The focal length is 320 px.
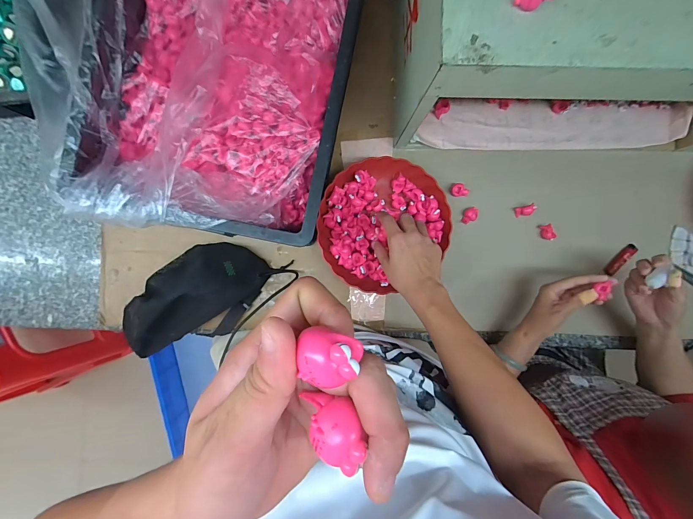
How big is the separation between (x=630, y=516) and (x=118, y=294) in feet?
2.75

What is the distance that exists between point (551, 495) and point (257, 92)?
0.60 metres

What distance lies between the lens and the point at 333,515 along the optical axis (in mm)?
204

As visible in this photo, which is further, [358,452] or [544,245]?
[544,245]

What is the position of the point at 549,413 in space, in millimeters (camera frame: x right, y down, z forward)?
(337, 256, 532)

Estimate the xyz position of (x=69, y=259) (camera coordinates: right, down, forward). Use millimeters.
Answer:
(-530, 0, 612)

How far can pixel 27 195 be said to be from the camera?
60.8cm

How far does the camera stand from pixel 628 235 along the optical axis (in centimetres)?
65.1

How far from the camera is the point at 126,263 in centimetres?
61.0

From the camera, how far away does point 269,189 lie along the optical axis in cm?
52.3

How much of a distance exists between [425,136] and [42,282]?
2.555 ft

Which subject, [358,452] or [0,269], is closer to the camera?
[358,452]

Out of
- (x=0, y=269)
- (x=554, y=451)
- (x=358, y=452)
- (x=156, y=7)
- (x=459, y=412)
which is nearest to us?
(x=358, y=452)

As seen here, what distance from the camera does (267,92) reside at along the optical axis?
50.4 cm

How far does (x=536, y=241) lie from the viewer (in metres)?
0.62

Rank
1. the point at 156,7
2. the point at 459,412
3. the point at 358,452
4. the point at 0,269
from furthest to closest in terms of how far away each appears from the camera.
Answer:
the point at 0,269 → the point at 156,7 → the point at 459,412 → the point at 358,452

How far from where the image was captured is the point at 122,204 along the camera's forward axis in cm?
44.0

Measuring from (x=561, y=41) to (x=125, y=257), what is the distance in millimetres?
745

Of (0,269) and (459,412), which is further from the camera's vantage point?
(0,269)

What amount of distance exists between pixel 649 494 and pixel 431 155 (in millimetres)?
585

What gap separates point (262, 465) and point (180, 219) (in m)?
0.40

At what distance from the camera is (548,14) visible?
35.4 centimetres

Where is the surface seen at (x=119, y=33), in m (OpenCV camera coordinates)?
(-0.331, -0.331, 0.467)
